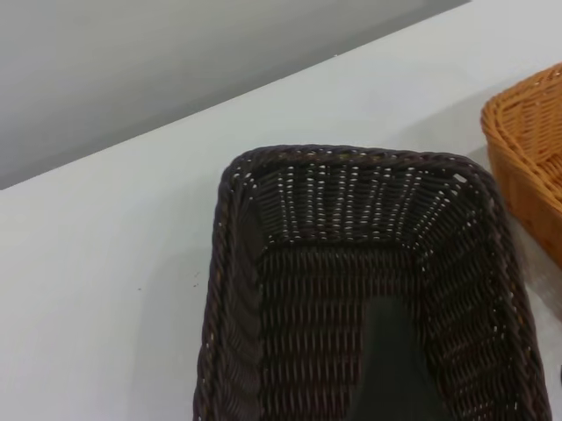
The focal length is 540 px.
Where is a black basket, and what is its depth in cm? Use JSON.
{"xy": [352, 289], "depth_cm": 44.5}
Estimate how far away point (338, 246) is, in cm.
46.7
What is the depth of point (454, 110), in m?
0.576
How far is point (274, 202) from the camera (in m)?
0.428
